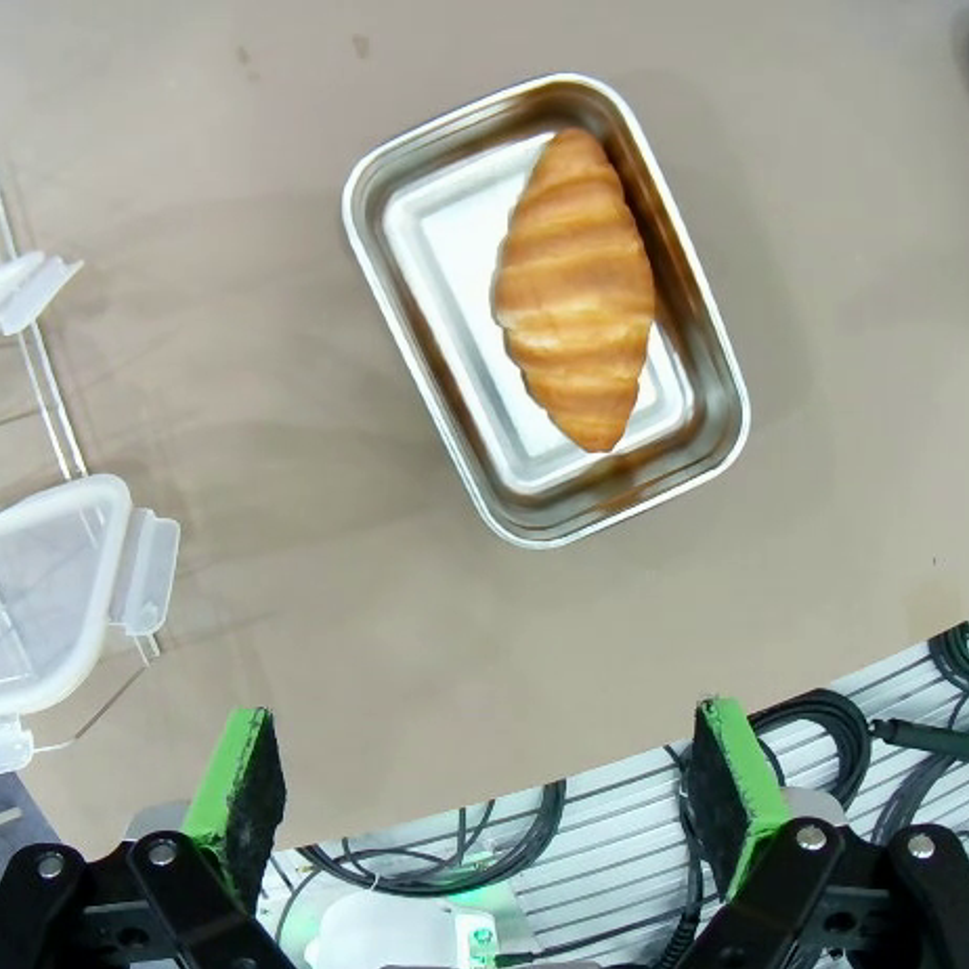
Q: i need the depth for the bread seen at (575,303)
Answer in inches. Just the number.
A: 12.3
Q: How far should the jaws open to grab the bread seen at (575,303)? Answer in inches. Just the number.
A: 2.7
